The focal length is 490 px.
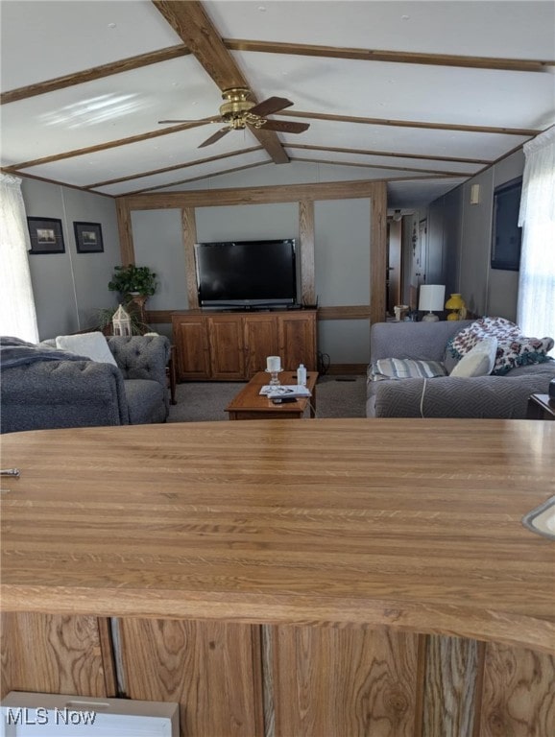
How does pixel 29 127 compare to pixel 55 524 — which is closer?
pixel 55 524

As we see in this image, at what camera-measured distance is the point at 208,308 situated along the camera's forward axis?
596 cm

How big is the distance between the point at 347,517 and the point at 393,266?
1098 centimetres

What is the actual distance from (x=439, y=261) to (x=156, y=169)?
4.21m

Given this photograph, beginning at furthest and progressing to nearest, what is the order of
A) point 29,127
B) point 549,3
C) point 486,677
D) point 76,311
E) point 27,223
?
1. point 76,311
2. point 27,223
3. point 29,127
4. point 549,3
5. point 486,677

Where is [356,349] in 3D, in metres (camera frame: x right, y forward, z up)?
(0.99, 6.11, 0.23)

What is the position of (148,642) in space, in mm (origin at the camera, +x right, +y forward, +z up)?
(-206, 780, -438)

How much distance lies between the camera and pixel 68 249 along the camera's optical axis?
5.05 m

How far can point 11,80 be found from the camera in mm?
2586

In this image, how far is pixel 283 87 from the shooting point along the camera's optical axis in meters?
3.30

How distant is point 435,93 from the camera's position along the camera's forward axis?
2.96 metres

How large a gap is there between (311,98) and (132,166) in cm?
225

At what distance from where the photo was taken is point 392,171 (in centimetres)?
560

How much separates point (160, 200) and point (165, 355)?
9.03ft

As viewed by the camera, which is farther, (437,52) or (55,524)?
(437,52)

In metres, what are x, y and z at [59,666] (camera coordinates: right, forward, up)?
(-0.36, 0.80, -0.49)

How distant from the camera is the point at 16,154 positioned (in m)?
3.83

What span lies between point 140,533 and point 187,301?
18.6 feet

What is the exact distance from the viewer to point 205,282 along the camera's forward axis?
5844 mm

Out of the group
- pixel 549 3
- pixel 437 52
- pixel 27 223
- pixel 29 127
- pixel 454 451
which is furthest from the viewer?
pixel 27 223

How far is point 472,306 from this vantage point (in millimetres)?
5289

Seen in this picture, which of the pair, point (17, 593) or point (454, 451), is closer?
point (17, 593)

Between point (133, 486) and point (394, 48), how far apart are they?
2480 millimetres
